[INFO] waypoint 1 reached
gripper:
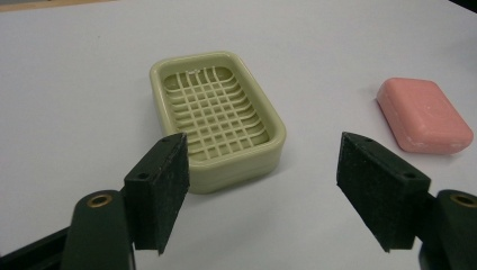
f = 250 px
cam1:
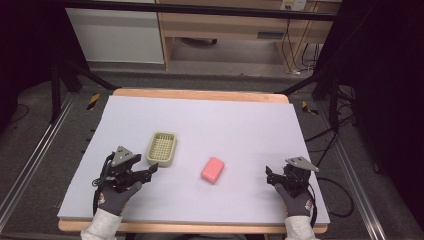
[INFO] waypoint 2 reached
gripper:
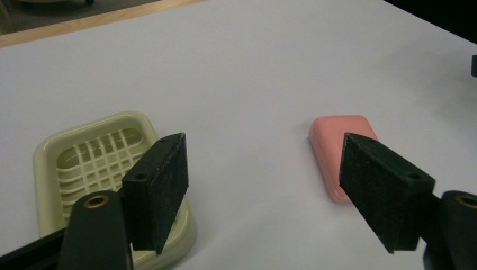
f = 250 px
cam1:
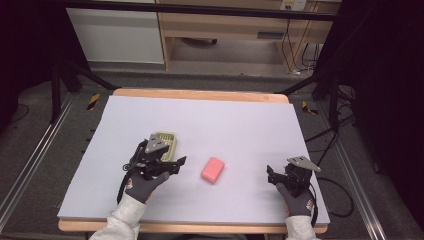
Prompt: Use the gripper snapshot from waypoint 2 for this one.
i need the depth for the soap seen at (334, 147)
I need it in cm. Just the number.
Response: 20.4

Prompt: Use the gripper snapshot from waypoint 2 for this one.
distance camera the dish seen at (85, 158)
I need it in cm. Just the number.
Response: 19.7

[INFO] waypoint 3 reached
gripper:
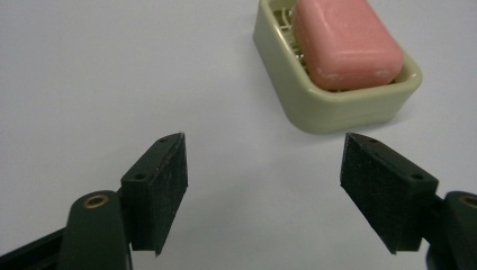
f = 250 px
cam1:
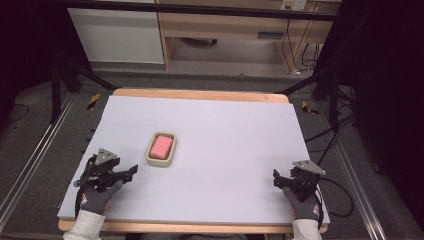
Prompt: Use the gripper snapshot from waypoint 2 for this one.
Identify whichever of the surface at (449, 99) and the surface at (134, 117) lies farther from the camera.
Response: surface at (449, 99)

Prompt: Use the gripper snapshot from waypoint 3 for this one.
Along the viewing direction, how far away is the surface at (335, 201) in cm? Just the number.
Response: 14.2

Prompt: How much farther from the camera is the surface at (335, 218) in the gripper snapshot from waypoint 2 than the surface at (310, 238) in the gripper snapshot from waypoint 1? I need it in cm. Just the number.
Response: 3.0

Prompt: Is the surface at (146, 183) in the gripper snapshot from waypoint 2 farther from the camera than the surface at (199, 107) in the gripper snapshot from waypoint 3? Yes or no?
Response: No.

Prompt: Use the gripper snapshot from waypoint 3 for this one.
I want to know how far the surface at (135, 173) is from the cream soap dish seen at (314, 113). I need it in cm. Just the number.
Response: 11.6

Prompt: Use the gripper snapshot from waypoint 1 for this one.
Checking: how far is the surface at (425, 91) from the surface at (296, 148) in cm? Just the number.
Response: 14.0

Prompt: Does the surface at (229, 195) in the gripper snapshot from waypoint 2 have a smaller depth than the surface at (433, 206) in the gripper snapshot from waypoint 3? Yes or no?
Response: No.

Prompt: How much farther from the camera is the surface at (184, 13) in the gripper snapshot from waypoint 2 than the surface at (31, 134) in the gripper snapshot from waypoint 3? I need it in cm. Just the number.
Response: 21.8

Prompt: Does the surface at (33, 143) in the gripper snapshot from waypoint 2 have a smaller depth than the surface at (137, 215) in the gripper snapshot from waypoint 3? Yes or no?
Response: No.

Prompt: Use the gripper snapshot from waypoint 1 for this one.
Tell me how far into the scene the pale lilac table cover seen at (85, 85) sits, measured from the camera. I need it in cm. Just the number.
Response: 23.7

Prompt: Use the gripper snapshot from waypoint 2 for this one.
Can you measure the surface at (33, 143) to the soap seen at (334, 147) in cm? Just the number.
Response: 26.6

